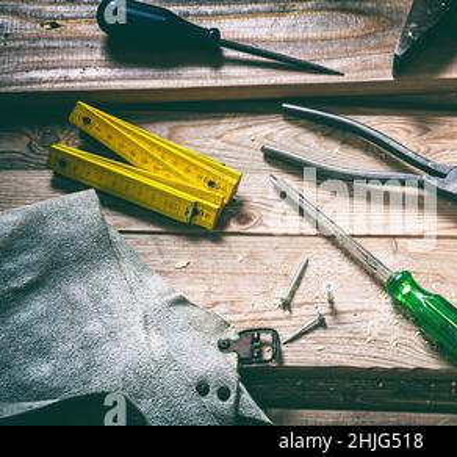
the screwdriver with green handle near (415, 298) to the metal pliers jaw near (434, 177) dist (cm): 11
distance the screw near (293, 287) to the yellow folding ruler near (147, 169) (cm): 17
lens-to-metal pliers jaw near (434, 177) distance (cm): 90
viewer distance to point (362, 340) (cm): 85
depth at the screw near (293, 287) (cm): 87
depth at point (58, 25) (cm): 99
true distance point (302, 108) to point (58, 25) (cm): 25
